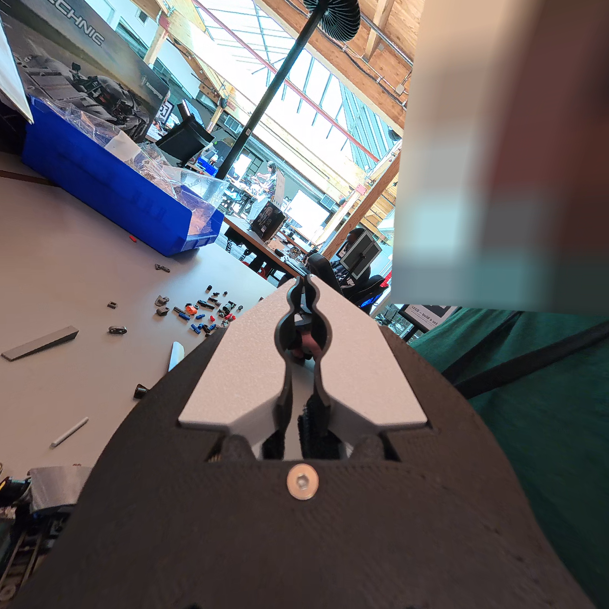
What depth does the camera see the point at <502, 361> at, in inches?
About 9.7 in from the camera.
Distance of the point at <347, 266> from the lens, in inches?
75.9 in or so.
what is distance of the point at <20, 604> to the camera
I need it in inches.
Around 1.5 in.
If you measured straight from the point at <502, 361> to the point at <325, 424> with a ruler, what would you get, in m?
Estimated: 0.253 m.
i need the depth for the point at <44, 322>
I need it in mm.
Around 222 mm.
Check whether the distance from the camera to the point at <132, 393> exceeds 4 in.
Yes
